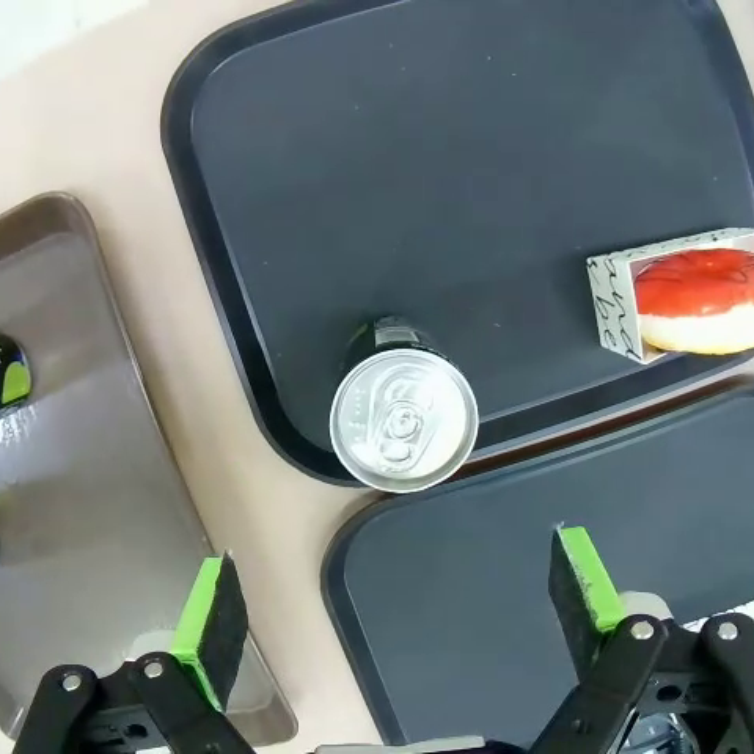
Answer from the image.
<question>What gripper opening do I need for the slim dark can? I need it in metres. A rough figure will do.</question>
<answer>0.05 meters</answer>
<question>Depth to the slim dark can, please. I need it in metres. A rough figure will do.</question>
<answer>0.19 meters</answer>
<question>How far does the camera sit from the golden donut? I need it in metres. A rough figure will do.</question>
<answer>0.21 meters</answer>
